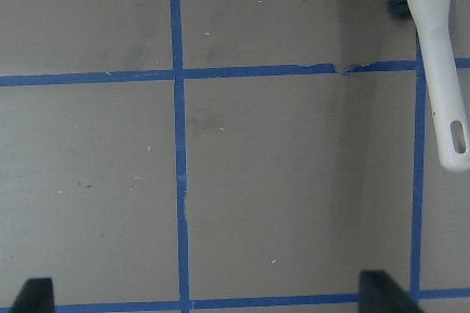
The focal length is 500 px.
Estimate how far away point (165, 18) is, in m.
0.48
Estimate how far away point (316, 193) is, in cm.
50.2
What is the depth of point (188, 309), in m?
0.52
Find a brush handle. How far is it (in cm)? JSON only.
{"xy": [455, 147], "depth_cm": 41.6}
